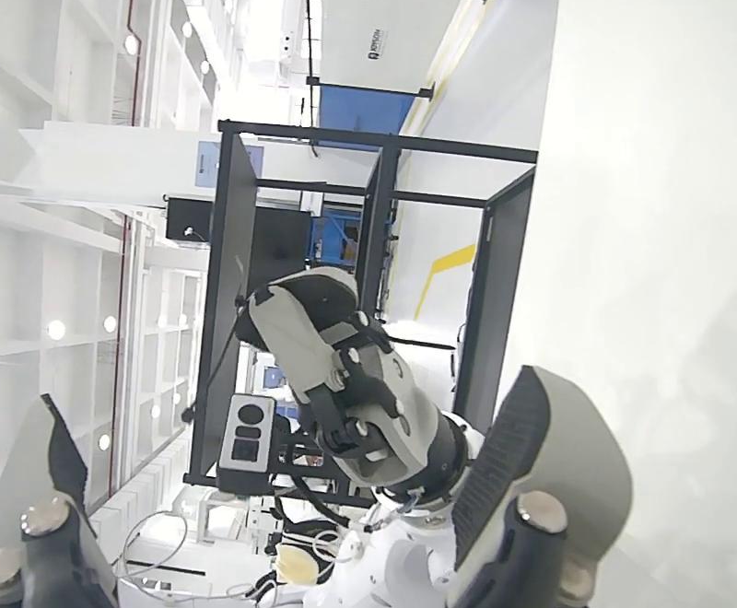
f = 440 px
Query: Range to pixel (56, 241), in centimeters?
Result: 363.8
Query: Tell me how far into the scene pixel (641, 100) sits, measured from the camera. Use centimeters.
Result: 40.0
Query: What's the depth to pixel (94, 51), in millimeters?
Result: 3793
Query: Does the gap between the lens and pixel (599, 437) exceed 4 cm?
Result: yep
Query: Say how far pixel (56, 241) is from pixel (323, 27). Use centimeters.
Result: 286.8
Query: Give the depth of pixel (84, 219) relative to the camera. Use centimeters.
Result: 387.7
